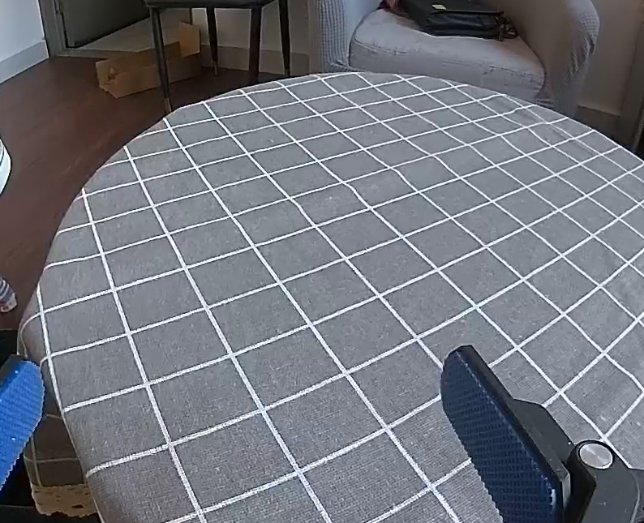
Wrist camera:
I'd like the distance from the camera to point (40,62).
The camera is separated from point (40,62) by 2.046 metres.
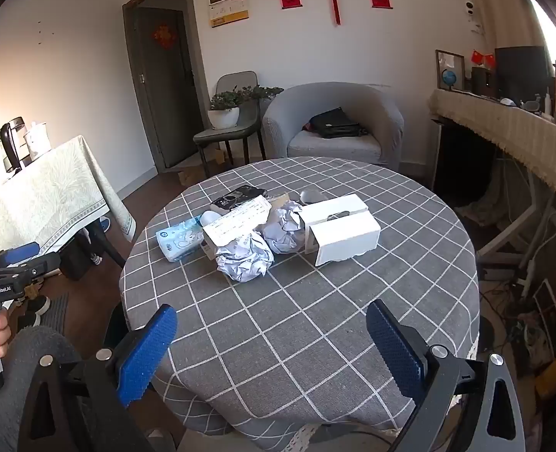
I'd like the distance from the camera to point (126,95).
The camera is separated from point (126,95) by 1.721 metres.
